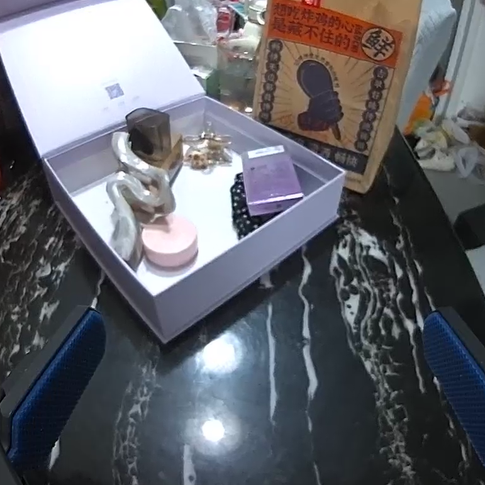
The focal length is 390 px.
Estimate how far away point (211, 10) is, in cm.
56.0
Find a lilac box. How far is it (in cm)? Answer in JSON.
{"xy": [85, 50], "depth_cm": 41.7}
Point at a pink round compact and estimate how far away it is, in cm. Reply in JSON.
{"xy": [169, 238], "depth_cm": 33.0}
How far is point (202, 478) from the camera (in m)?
0.199
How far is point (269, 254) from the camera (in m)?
0.329
